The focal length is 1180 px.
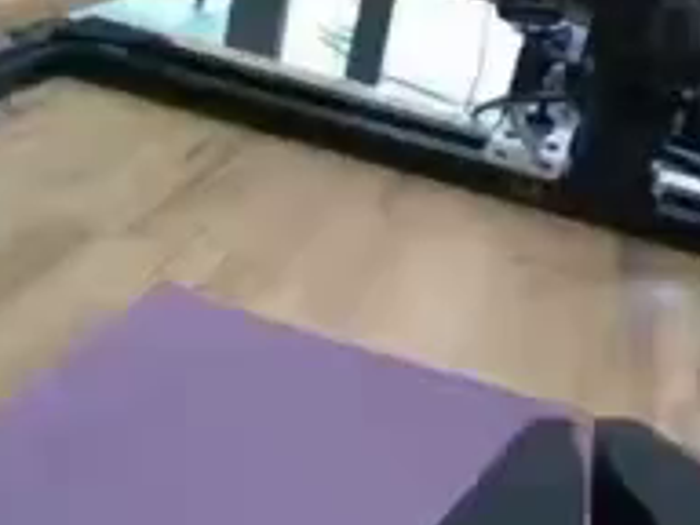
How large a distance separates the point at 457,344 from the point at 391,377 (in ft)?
0.28

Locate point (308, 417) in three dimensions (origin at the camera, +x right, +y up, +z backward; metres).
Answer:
(-0.014, -0.057, -0.438)

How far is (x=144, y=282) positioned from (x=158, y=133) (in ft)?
0.71

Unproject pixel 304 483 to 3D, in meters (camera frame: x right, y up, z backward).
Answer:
(-0.014, -0.074, -0.399)

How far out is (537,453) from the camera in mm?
91

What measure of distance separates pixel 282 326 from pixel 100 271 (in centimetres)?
9.6

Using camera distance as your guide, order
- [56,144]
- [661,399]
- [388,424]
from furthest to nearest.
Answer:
[56,144] → [661,399] → [388,424]

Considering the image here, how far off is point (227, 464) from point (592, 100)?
421 mm

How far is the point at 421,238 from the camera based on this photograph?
0.67m

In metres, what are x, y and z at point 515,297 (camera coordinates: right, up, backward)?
(0.089, -0.018, -0.621)

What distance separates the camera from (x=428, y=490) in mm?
413

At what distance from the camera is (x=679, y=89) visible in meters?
0.69

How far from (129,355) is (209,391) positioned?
36mm

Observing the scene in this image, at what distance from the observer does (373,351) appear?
19.57 inches

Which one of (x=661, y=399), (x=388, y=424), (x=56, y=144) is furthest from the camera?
(x=56, y=144)

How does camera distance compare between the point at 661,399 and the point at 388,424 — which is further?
the point at 661,399

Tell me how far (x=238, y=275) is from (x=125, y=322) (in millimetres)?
102

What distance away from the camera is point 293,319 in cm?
54.3

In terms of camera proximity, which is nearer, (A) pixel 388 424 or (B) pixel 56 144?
(A) pixel 388 424

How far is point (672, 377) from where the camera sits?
571mm

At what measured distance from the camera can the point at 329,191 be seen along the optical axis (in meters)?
0.71

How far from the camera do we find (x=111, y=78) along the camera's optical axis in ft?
2.72
